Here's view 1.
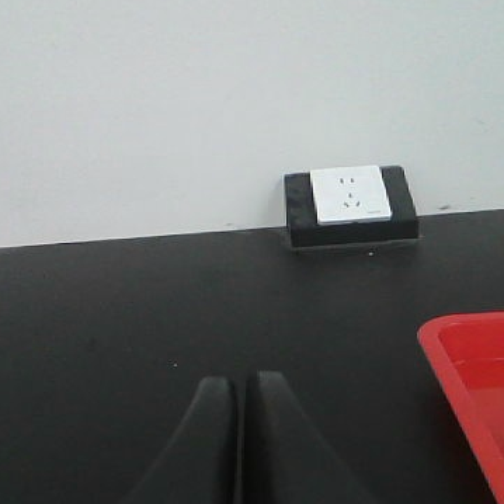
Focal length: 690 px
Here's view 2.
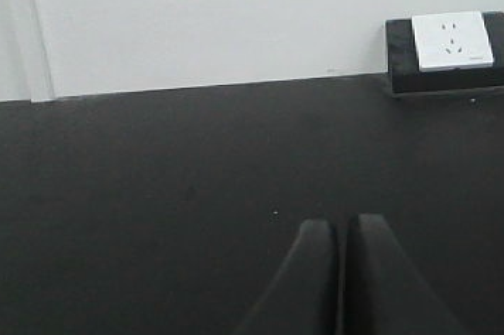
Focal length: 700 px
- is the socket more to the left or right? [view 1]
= right
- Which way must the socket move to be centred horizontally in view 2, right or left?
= left
